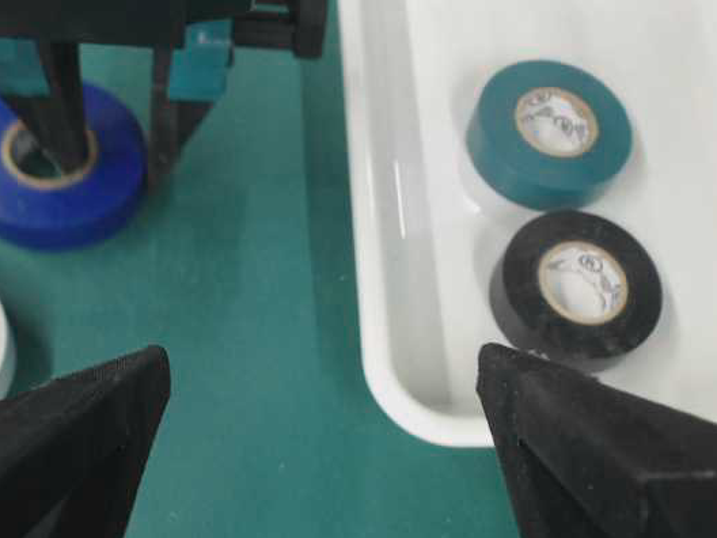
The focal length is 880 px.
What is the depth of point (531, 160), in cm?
37.6
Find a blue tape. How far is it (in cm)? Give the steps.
Pixel: (543, 182)
Opposite edges: (480, 102), (618, 171)
Apparent span = √((618 - 480)² + (171 - 102)²) = 154 px
Physical span ≈ 6.7 cm
Distance = focal length × physical span / apparent span = 880 × 6.7 / 154 = 38.3 cm
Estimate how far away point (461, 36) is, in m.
0.425
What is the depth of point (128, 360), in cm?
14.1
